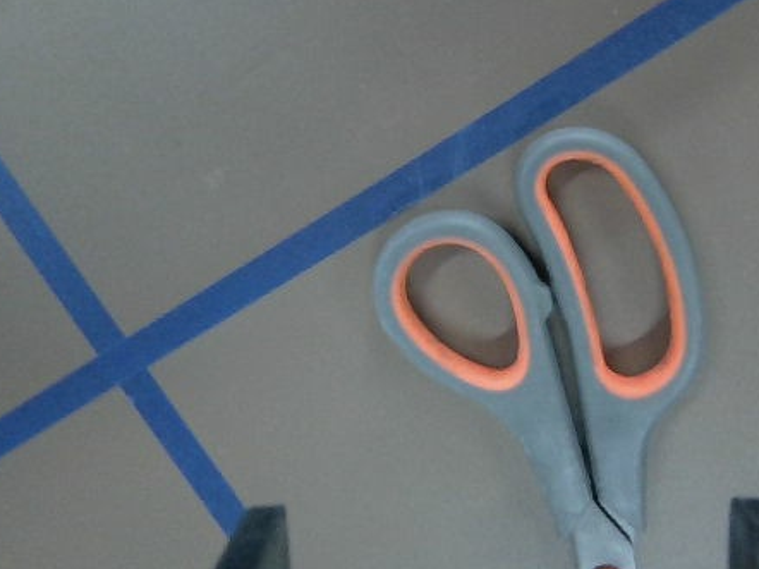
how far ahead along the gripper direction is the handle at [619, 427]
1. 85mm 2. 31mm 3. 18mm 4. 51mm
4.
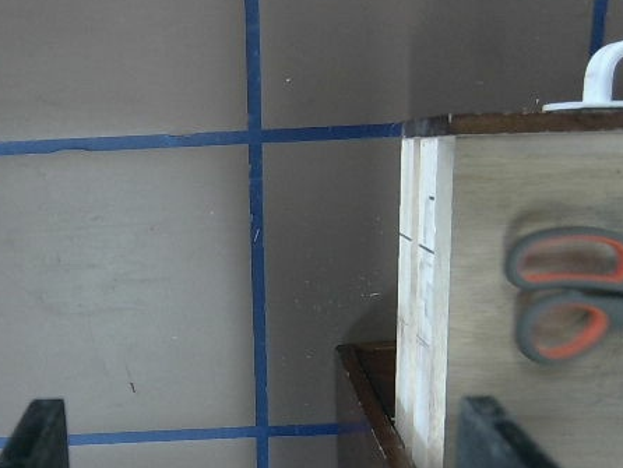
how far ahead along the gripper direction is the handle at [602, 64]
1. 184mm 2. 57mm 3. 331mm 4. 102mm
1.
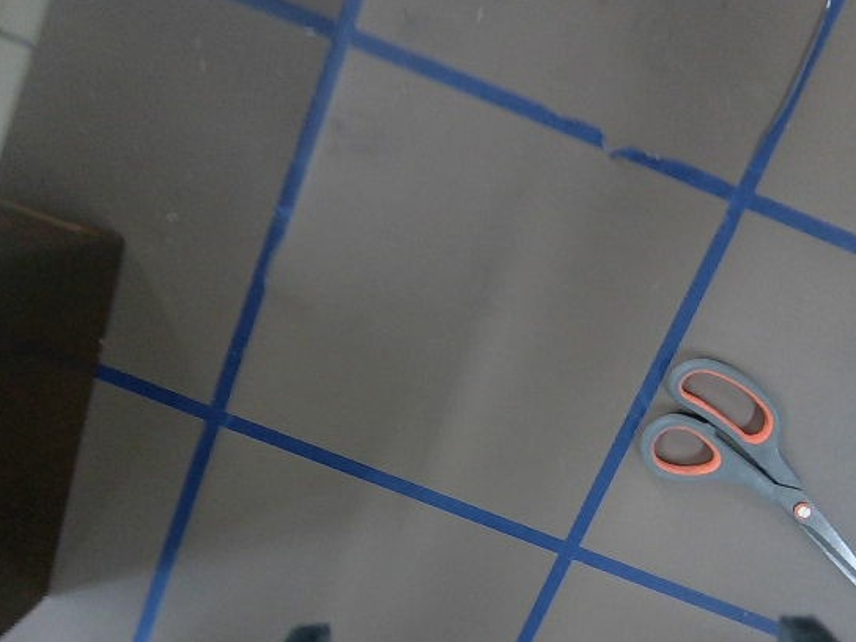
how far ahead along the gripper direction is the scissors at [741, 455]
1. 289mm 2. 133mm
1.
